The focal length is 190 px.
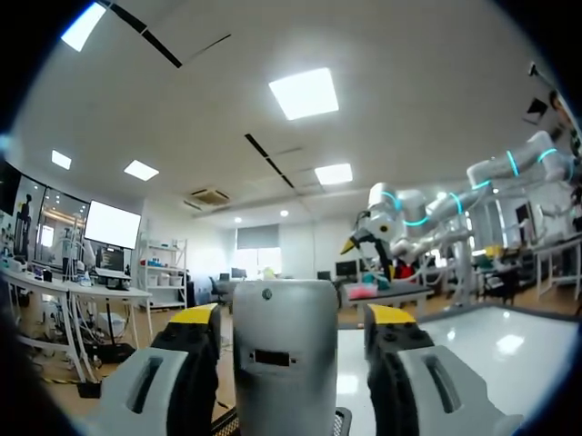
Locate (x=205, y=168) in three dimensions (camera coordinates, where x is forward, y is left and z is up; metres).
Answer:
(2.877, 1.512, 0.943)

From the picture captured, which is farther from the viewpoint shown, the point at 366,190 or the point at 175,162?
the point at 366,190

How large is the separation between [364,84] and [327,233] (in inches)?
165.08

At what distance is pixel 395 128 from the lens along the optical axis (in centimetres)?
208.0

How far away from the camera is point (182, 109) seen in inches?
63.52

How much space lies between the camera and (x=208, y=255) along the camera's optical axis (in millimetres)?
5363

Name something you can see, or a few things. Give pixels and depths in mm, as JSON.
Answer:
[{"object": "probe", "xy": [284, 362], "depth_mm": 66}]

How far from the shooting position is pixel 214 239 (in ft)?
18.604

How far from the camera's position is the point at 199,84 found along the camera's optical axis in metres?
1.361

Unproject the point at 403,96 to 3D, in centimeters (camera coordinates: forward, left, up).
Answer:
(154.4, -120.1, 143.1)

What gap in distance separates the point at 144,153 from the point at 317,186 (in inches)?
129.43

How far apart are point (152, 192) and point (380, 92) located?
459.2cm

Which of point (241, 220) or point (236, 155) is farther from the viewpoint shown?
point (241, 220)

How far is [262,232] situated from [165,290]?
10.828ft

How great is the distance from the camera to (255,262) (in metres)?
5.677

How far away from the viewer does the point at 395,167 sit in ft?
9.946

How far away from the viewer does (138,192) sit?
10.888 ft

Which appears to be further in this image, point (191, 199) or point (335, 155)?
point (191, 199)
